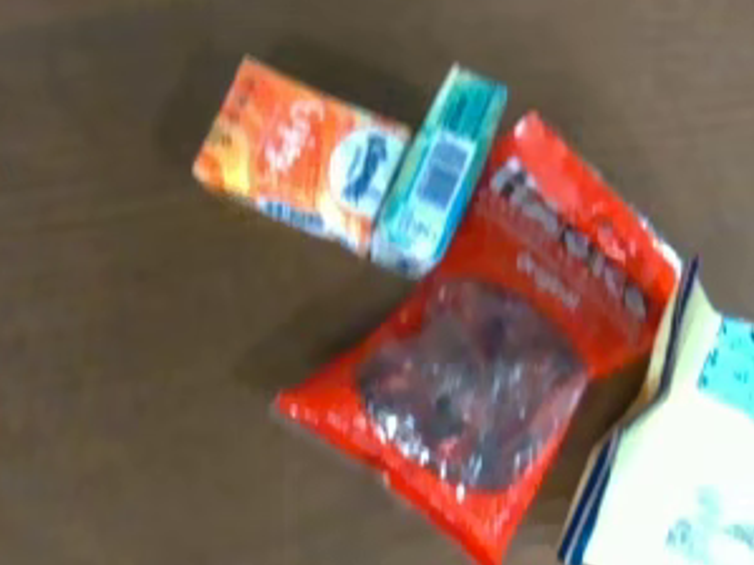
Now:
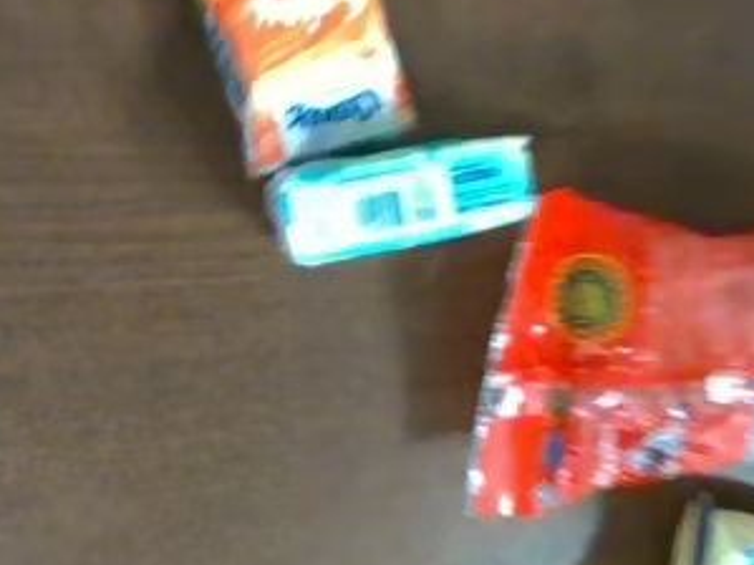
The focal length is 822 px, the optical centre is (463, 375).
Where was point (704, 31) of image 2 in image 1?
[541, 12]
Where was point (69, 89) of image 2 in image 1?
[46, 126]
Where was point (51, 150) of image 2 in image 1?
[35, 171]
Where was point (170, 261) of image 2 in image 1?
[129, 242]
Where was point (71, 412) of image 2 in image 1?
[62, 368]
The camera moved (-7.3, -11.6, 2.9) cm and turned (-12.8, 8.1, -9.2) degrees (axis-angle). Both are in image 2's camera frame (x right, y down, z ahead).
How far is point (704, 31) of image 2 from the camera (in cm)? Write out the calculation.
Match in image 1: (541, 12)
Lens distortion: small
Corrected for the turn = (541, 12) rotated by (12.8, -8.1, 9.2) degrees = (508, -220)
Disparity in y = -220 - 31 = -251 px
Pixels from centre = -220 - 375 = -595 px
Depth = (focal length · move down - pixels from centre · move ahead) / disparity = (822 · (-11.6) - (-595) · 2.9) / (-251) = (-9535.2 - (-1725.5)) / (-251) = -7809.7 / (-251) = 31.1 cm
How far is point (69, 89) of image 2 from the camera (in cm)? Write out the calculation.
Match in image 1: (46, 126)
Lens distortion: small
Corrected for the turn = (46, 126) rotated by (12.8, -8.1, 9.2) degrees = (-101, -219)
Disparity in y = -219 - 89 = -308 px
Pixels from centre = -219 - 375 = -594 px
Depth = (focal length · move down - pixels from centre · move ahead) / disparity = (822 · (-11.6) - (-594) · 2.9) / (-308) = (-9535.2 - (-1722.6)) / (-308) = -7812.6 / (-308) = 25.4 cm
